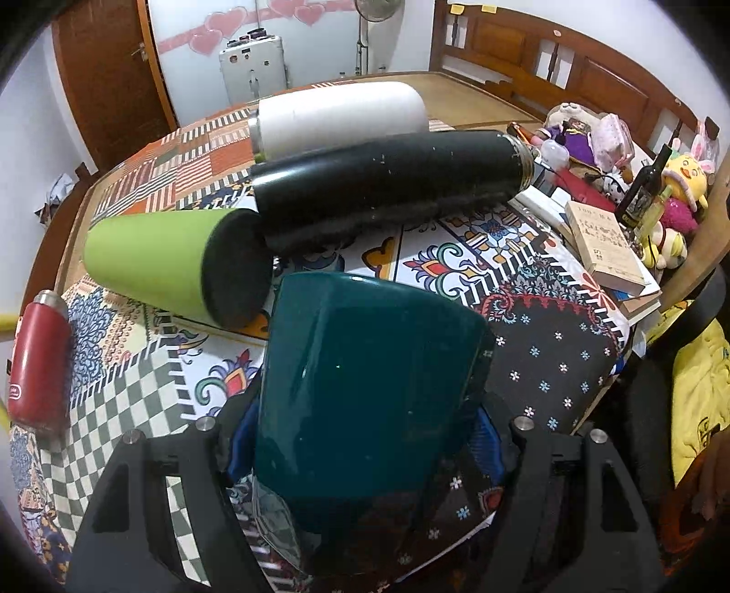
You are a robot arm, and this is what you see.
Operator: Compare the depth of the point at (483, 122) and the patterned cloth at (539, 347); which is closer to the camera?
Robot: The patterned cloth at (539, 347).
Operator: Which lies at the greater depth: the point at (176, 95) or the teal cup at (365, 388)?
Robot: It would be the point at (176, 95).
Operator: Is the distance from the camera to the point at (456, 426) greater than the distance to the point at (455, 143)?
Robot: Nope.
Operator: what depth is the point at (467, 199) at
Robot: 17.9 centimetres, roughly.
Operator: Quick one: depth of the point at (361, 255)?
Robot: The point at (361, 255) sits about 18.4 centimetres away.
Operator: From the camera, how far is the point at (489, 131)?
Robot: I'd estimate 17.1 centimetres.
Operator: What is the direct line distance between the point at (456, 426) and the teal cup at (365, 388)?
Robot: 3.2 centimetres or so.
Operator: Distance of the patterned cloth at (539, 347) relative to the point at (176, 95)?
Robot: The distance is about 215.7 centimetres.
